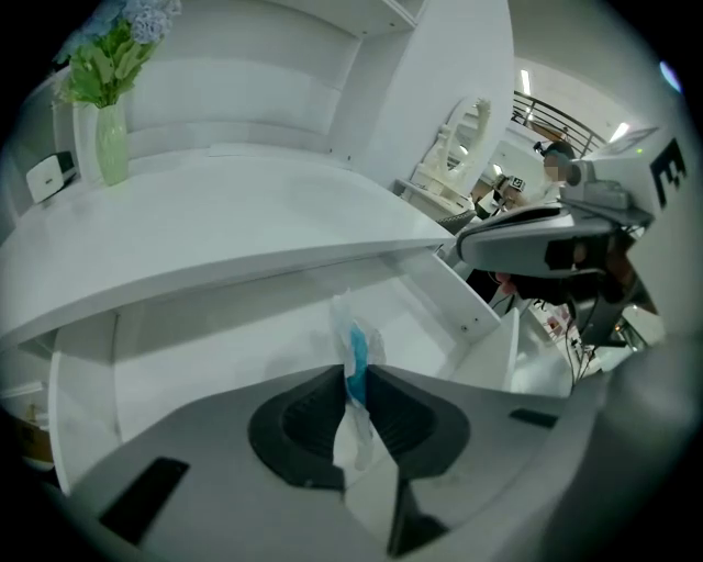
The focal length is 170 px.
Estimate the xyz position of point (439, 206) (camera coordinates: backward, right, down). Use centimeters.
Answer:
(-76.9, 45.7, -40.2)

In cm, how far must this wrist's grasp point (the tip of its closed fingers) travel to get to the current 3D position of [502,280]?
14.3

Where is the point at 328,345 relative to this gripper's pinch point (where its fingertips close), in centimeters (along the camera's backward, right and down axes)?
(-9.1, -3.9, 2.6)

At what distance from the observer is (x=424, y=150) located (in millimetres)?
800

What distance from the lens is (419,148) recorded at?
2.524ft

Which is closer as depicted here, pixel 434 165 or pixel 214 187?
pixel 214 187

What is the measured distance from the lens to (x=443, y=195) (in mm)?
1053

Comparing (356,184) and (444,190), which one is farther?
(444,190)

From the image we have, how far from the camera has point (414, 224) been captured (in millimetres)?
255

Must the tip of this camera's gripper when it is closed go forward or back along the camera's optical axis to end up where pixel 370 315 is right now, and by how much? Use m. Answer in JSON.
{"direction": "forward", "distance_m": 0.148}

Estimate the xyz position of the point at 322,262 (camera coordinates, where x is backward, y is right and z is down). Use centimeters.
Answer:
(-28.5, -5.4, -3.5)

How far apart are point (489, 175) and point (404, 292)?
5.504 metres

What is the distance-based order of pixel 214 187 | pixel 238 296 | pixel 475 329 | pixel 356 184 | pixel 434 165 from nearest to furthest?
pixel 214 187
pixel 238 296
pixel 475 329
pixel 356 184
pixel 434 165

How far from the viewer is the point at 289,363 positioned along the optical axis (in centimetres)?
16.8

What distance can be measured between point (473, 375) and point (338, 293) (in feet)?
0.811

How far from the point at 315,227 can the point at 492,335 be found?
0.343 m

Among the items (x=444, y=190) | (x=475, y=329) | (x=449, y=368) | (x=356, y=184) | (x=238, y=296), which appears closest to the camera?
(x=238, y=296)

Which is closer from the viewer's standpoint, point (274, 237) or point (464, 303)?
point (274, 237)

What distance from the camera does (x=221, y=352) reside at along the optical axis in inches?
5.77

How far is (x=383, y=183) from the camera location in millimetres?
853

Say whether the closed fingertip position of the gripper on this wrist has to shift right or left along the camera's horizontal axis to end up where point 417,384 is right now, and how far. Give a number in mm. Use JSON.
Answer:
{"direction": "right", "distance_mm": 24}

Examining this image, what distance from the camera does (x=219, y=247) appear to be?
0.086m

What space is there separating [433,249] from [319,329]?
0.934 ft

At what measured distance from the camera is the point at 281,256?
0.103m

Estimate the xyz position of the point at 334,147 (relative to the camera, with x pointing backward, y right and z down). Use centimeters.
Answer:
(-50.6, -6.9, -49.9)

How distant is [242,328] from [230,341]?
0.069 ft

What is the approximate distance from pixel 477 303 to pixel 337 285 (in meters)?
0.266
